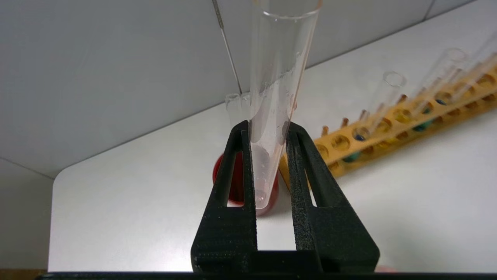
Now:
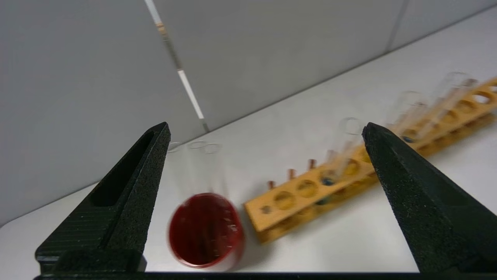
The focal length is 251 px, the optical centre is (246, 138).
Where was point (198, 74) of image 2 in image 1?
[238, 36]
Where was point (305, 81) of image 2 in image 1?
[338, 48]
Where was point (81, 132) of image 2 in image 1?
[130, 88]
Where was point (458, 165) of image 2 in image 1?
[490, 132]
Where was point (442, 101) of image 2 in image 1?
[479, 65]
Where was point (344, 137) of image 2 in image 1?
[374, 103]
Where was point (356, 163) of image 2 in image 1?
[388, 122]
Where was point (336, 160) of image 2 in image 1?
[369, 118]
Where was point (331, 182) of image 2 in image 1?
[363, 138]
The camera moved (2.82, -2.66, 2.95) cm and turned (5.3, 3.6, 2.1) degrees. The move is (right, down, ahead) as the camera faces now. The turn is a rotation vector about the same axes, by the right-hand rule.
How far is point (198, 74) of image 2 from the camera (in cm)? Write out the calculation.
In image 1: (238, 36)
Lens distortion: small
Without the rotation = (238, 36) rotated by (-5.3, -3.6, -2.1) degrees = (219, 62)
Parallax in x = 219 - 198 = 21 px
Pixels from centre = 219 - 246 = -27 px
Depth = (focal length * move right - pixels from centre * move ahead) / parallax = (251 * 2.82 - (-27) * 2.95) / 21 = (707.82 - (-79.65)) / 21 = 787.47 / 21 = 37.5 cm
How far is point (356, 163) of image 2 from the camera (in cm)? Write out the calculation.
In image 1: (388, 122)
Lens distortion: small
Without the rotation = (388, 122) rotated by (-5.3, -3.6, -2.1) degrees = (367, 141)
Parallax in y = 141 - 163 = -22 px
Pixels from centre = 141 - 138 = 3 px
Depth = (focal length * move down - pixels from centre * move ahead) / parallax = (251 * (-2.66) - 3 * 2.95) / (-22) = (-667.66 - 8.85) / (-22) = -676.51 / (-22) = 30.8 cm
